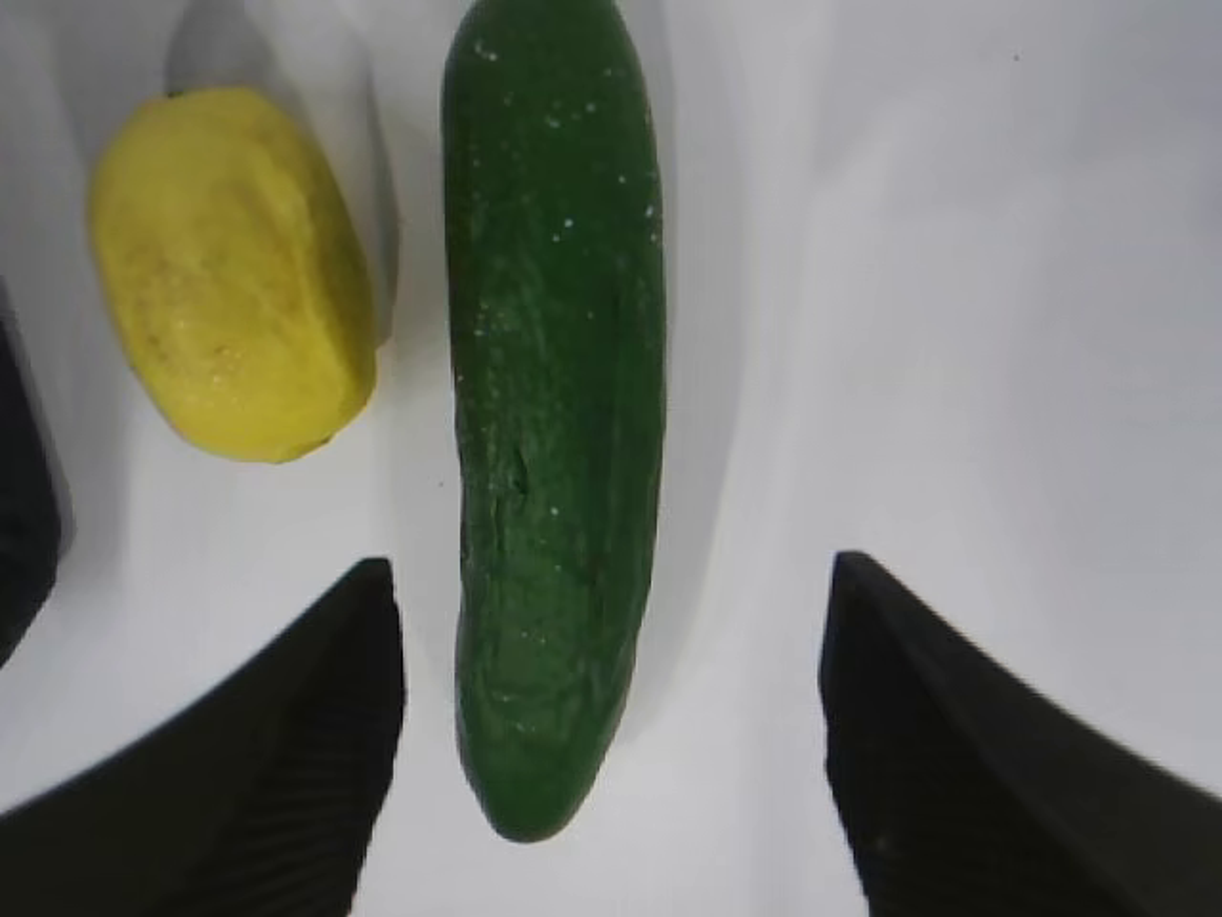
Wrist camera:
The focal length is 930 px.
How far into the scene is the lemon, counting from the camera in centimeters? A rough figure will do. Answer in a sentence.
The distance between the lens and the lemon is 17 centimeters.

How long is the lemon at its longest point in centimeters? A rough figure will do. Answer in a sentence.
The length of the lemon is about 7 centimeters.

